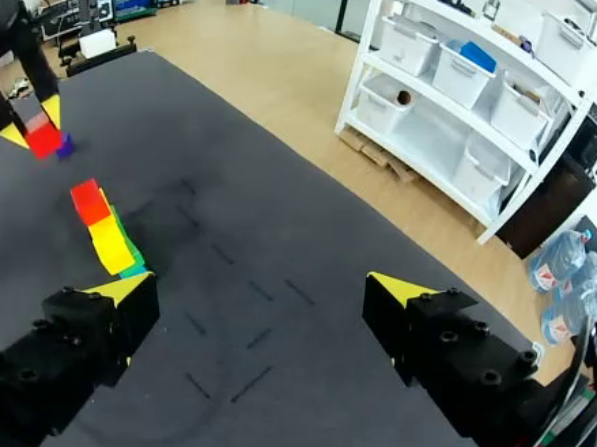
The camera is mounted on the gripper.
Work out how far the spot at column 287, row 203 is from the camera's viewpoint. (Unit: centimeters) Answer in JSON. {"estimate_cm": 41.8}
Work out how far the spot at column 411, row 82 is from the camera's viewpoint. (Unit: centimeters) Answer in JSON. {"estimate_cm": 118.9}
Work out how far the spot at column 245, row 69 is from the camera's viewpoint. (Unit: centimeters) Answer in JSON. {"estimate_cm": 199.7}
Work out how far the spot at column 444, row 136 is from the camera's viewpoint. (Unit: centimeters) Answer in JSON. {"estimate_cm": 161.4}
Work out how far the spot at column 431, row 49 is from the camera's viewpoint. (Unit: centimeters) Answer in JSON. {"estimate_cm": 105.4}
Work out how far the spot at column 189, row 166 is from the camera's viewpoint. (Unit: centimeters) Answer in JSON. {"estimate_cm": 42.1}
